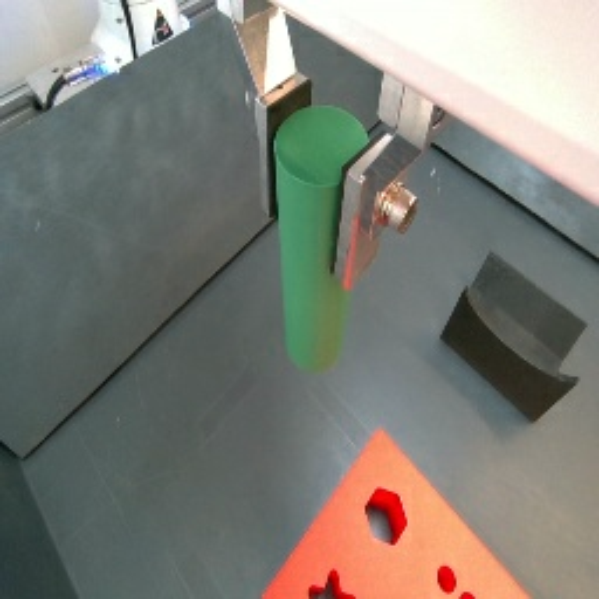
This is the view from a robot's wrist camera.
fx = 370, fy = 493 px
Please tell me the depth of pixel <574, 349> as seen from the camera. 43.9 cm
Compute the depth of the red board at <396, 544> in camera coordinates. 29.9 cm
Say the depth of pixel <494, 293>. 46.2 cm
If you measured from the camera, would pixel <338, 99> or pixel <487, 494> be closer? Pixel <487, 494>
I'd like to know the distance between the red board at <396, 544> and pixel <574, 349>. 31.0 cm
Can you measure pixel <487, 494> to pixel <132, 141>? 47.4 cm
